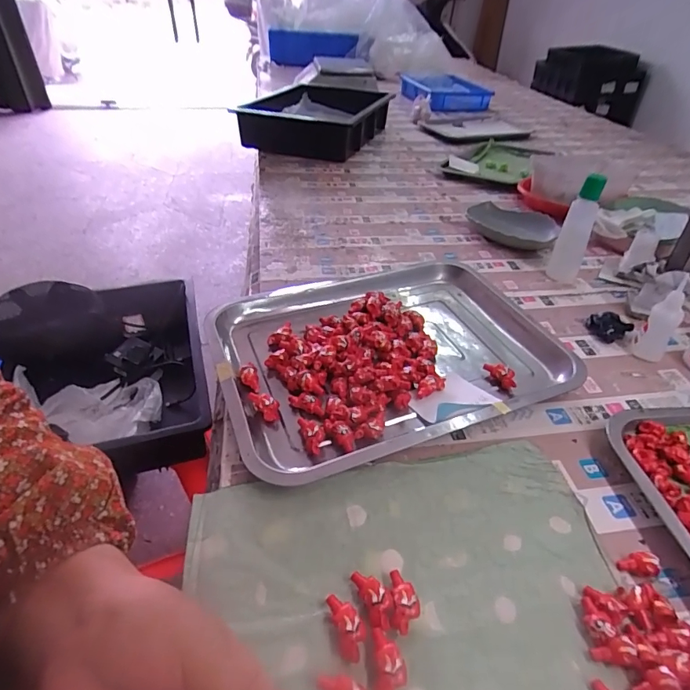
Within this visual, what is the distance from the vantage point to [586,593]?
300 mm

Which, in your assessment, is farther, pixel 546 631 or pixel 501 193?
pixel 501 193

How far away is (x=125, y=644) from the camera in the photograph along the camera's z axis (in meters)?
0.202

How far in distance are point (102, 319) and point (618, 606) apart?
853mm

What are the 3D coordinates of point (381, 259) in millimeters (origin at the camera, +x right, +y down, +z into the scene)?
(54, -128, 664)

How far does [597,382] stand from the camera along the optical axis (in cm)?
46.3

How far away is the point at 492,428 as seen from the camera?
0.417m

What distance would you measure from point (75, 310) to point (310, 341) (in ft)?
1.832

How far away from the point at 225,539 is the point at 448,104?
164.3cm

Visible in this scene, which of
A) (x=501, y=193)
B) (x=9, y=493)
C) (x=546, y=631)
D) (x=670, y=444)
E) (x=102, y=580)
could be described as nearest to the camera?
(x=102, y=580)

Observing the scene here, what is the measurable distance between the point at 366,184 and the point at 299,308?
1.717 ft

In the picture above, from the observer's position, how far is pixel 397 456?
0.387 m

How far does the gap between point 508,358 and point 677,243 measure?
32.4cm

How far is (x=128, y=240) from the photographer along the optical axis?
2375 millimetres

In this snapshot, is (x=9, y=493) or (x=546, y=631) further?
(x=546, y=631)

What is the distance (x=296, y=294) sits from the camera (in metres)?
0.546

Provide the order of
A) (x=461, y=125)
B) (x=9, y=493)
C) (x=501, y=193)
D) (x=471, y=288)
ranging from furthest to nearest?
(x=461, y=125), (x=501, y=193), (x=471, y=288), (x=9, y=493)

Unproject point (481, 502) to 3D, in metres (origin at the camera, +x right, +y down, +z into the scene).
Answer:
(0.110, 0.126, 0.356)

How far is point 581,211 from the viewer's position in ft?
1.859

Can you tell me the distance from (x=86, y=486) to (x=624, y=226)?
758 millimetres

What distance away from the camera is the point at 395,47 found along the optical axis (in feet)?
5.690

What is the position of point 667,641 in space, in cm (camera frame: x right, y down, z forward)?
(20.0, 18.4, 27.6)

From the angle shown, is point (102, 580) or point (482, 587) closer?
point (102, 580)
